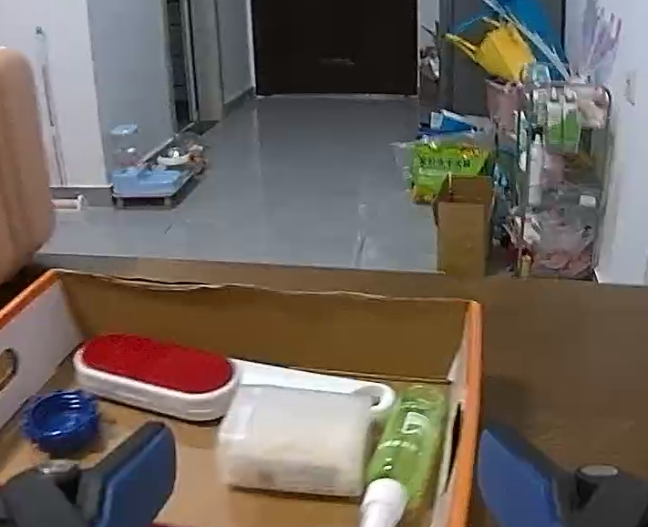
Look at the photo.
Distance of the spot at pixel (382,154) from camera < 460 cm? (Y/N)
Y
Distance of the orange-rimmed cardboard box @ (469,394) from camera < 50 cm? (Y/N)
Y
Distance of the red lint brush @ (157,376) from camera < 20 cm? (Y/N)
N
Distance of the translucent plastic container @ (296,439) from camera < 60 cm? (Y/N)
Y
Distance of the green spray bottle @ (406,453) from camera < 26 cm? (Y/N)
N
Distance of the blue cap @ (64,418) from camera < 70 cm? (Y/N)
Y
